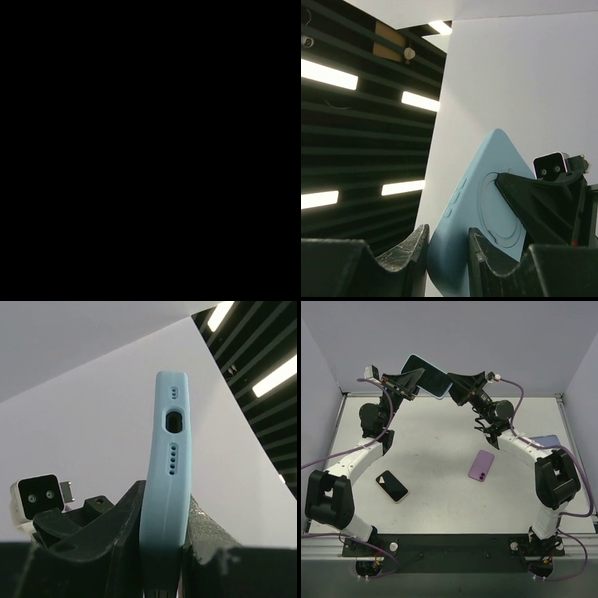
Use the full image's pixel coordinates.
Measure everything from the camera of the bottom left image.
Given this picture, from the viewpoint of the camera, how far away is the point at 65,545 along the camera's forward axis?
0.076 metres

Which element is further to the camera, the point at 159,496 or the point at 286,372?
the point at 286,372

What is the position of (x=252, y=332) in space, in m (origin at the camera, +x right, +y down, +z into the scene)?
(0.838, -0.945, 2.411)

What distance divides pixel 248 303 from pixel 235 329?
0.899ft

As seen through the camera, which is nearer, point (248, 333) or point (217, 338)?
point (248, 333)

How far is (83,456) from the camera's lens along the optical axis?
2.715ft

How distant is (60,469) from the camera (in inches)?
32.05

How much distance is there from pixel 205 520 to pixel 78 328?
0.660 m

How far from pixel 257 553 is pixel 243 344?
9.187ft

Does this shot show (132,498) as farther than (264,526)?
No

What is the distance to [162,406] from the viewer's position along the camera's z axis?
0.109 m

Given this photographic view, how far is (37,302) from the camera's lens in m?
0.530

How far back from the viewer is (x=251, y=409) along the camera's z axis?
9.534 ft

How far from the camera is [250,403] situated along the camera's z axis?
285.4cm

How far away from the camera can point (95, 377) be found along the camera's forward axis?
857 mm

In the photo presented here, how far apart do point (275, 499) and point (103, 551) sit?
0.933 meters

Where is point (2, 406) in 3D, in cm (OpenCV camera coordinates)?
(-37.4, -11.1, 81.6)

